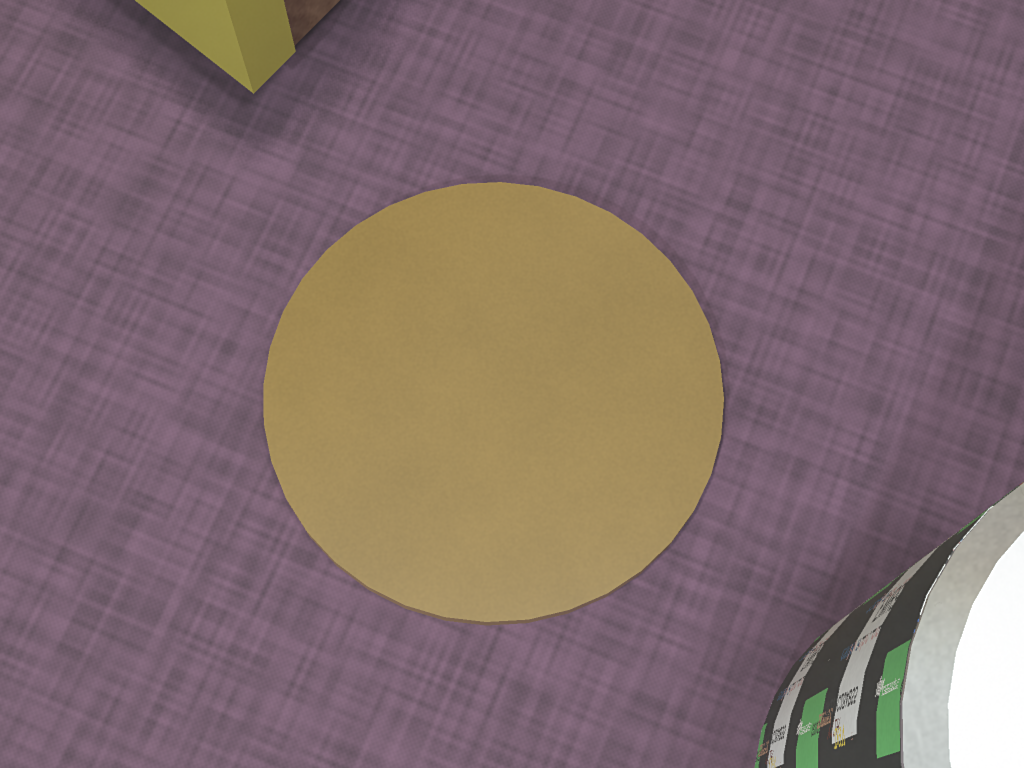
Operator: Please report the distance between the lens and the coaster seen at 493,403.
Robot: 11.4 inches
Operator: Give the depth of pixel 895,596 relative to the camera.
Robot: 7.9 inches
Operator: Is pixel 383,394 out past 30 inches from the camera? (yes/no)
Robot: no
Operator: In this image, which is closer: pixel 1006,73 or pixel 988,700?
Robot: pixel 988,700
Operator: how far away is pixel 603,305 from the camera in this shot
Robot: 11.6 inches
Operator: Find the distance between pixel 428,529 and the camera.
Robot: 11.1 inches
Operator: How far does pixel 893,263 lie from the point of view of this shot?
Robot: 11.9 inches
